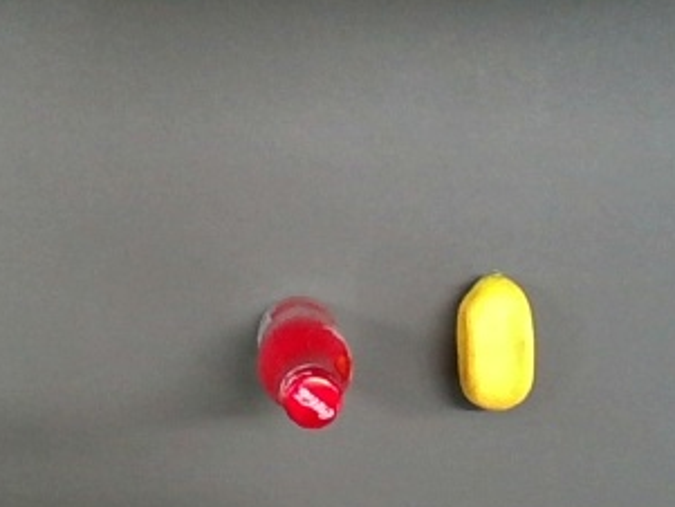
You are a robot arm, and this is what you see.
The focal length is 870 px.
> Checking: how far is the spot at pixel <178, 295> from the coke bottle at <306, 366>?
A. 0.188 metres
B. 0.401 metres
A
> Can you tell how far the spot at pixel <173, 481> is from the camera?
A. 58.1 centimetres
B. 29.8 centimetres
A
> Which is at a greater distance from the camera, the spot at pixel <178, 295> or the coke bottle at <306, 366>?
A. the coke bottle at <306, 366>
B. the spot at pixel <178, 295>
B
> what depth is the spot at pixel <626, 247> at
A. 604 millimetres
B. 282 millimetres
A
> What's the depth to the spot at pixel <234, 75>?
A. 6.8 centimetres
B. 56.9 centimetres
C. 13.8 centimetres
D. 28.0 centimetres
B
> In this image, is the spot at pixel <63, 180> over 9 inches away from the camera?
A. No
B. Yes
B
